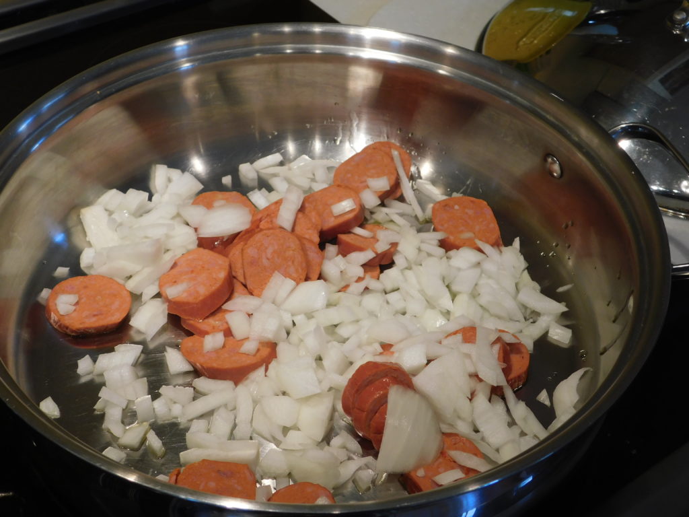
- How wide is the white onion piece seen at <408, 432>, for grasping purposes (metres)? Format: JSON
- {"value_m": 0.022}
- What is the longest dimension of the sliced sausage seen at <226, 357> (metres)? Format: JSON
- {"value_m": 0.038}
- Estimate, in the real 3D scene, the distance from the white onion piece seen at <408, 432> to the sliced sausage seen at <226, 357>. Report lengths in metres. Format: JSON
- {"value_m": 0.087}
